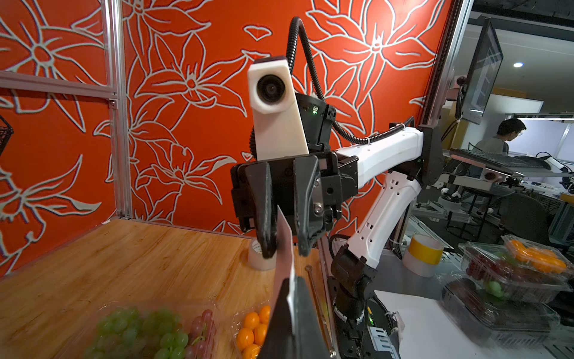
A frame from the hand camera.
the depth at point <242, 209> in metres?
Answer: 0.19
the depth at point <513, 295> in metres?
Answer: 0.45
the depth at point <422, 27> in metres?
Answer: 0.62
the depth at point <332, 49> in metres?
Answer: 0.64
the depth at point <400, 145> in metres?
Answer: 0.37
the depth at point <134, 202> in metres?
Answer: 0.78
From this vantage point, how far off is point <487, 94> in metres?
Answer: 0.65
